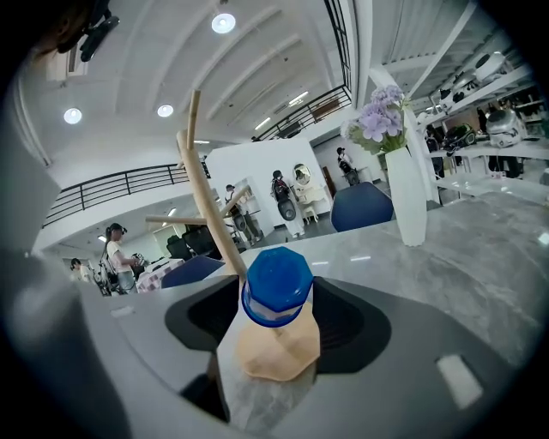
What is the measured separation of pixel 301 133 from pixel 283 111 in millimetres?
3753

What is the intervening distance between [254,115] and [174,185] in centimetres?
573.4

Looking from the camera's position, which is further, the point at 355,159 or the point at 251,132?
the point at 251,132

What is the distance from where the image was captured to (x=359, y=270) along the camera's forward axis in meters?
0.237

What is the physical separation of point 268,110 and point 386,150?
8.479m

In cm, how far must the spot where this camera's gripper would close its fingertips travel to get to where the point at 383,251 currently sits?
30.2

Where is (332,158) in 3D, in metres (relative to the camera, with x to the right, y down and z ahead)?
(2.216, -2.132, 4.545)

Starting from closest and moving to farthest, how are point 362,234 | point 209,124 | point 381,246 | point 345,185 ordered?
point 381,246, point 362,234, point 345,185, point 209,124

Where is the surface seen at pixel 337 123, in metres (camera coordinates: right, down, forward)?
(2.014, -2.912, 3.435)

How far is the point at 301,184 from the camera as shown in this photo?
327.5cm

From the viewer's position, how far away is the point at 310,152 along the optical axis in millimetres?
2955

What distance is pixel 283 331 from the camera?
164 millimetres

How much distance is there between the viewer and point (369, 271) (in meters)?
0.220

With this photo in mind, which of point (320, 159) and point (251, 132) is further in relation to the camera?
point (251, 132)

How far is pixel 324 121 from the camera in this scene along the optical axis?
3.586 meters

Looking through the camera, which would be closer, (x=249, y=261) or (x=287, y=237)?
(x=249, y=261)

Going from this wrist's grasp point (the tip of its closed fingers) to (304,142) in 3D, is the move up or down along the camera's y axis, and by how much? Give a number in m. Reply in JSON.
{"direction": "up", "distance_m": 1.807}

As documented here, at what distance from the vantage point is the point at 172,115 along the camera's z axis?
3.862 m

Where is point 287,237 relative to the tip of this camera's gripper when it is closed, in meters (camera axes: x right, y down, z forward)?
(0.308, 0.509, 2.906)

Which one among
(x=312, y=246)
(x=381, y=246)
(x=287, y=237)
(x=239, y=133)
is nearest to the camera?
(x=381, y=246)

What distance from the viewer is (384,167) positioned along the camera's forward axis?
12.584ft

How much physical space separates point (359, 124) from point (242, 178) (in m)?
4.143

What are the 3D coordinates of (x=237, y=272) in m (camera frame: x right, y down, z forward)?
(-0.046, 0.072, 0.147)

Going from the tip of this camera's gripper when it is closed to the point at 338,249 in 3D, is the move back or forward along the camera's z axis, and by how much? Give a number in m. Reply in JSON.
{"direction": "forward", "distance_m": 0.252}

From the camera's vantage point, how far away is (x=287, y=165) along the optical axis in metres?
3.273

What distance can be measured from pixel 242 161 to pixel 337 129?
3.407m

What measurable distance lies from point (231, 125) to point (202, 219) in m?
8.478
